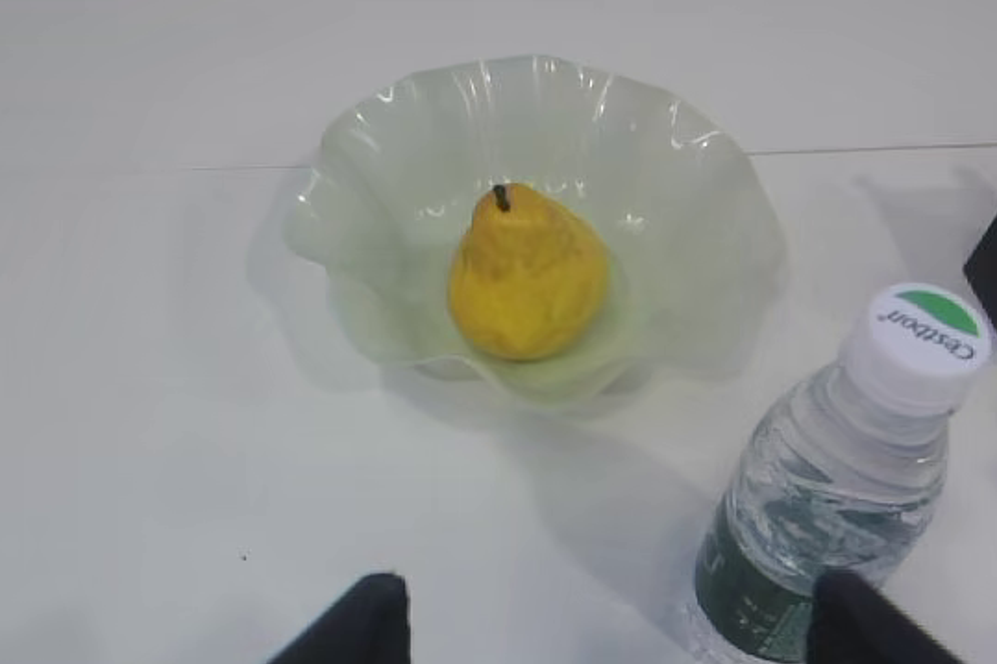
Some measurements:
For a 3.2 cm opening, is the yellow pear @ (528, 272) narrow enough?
no
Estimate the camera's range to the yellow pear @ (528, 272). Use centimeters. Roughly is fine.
38
